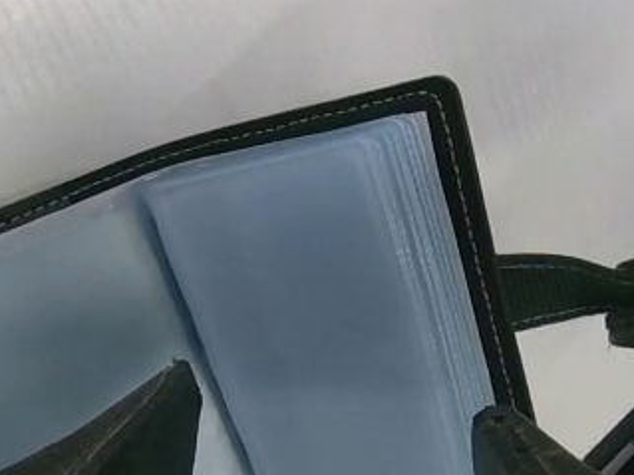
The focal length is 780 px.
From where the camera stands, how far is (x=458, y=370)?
0.579ft

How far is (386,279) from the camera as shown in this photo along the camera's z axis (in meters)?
0.171

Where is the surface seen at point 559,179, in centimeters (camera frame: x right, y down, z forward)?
(8.7, -2.0, 27.6)

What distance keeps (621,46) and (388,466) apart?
0.187m

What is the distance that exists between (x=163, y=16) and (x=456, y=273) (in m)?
0.092

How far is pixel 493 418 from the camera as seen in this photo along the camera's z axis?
13.1 cm

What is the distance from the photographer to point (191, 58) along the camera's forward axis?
0.650 feet

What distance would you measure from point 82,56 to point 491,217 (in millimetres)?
139

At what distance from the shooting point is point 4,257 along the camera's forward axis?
0.169 meters

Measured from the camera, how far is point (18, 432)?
0.171 metres

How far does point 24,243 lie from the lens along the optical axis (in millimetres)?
171

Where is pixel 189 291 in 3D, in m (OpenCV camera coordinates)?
(-0.030, 0.013, 0.188)

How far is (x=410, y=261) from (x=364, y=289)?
0.041ft

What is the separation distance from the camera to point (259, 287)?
182 millimetres

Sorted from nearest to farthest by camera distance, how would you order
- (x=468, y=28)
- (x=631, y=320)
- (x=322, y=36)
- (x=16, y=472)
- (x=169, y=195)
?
(x=16, y=472), (x=631, y=320), (x=169, y=195), (x=322, y=36), (x=468, y=28)

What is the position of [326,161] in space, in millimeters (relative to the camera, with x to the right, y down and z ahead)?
(2, -16, 167)

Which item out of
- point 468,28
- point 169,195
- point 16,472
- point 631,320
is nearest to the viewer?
point 16,472

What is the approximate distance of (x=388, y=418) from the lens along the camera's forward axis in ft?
0.600

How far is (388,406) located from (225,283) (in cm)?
4.8

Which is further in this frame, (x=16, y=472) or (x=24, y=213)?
(x=24, y=213)

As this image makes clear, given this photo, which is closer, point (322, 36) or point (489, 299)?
point (489, 299)

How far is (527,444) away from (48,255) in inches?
4.42
